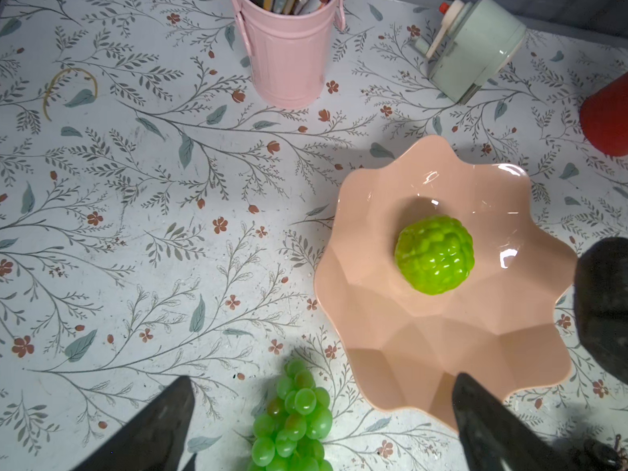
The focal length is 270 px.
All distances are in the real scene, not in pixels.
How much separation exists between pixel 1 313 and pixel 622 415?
660mm

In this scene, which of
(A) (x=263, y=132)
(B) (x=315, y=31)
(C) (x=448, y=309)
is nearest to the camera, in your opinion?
(B) (x=315, y=31)

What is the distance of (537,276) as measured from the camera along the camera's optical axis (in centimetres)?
26.9

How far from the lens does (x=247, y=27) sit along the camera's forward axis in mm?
247

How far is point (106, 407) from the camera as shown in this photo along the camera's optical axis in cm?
26.0

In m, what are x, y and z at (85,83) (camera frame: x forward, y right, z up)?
(0.317, -0.261, 0.163)

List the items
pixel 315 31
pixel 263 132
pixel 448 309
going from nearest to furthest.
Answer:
pixel 315 31 < pixel 448 309 < pixel 263 132

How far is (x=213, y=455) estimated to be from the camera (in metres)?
0.259

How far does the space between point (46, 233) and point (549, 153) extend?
1.970 ft

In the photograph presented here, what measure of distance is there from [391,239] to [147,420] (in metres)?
0.268

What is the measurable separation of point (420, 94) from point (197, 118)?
28.1 cm

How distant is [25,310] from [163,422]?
0.304m

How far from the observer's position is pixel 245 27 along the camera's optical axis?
0.250m

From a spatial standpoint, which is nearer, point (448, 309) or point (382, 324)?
point (382, 324)

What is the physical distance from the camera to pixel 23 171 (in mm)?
294

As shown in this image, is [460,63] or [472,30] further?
[460,63]

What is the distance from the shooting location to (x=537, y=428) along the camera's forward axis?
0.285 meters

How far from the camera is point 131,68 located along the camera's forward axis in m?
0.325

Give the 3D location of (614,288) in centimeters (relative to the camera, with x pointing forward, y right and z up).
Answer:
(15.6, 18.0, -3.0)

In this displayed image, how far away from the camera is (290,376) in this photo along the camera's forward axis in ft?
0.863

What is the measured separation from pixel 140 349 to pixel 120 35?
341mm

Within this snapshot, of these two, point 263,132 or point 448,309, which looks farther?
point 263,132

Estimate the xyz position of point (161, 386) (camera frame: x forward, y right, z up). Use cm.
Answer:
(26.6, -14.8, -13.7)
